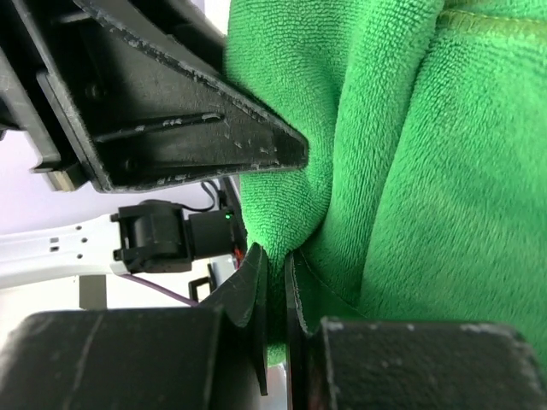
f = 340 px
how far left or right do the fingers have to go to be in line with the green towel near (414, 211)
Measure in cm. Use signs: + is right. +4.2
